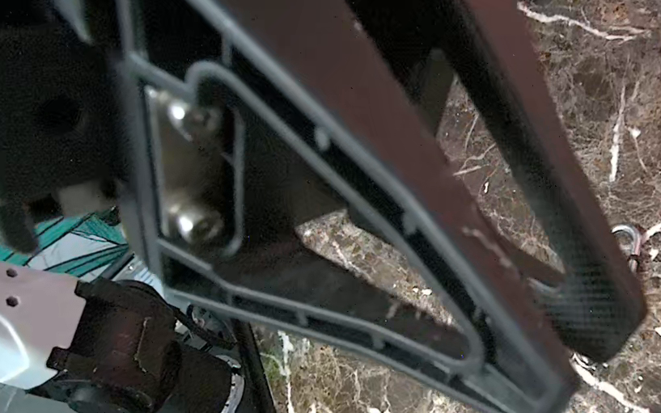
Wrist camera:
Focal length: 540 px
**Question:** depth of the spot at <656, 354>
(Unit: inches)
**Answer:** About 11.1 inches.

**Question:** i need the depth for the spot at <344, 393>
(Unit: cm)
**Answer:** Somewhere near 43.5 centimeters.

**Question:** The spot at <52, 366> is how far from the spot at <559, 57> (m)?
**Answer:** 0.435 meters

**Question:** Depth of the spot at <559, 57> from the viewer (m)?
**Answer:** The spot at <559, 57> sits about 0.463 meters away.

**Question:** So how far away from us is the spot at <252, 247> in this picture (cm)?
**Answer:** That's 11.0 centimeters.

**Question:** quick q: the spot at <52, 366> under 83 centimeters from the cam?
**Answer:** yes

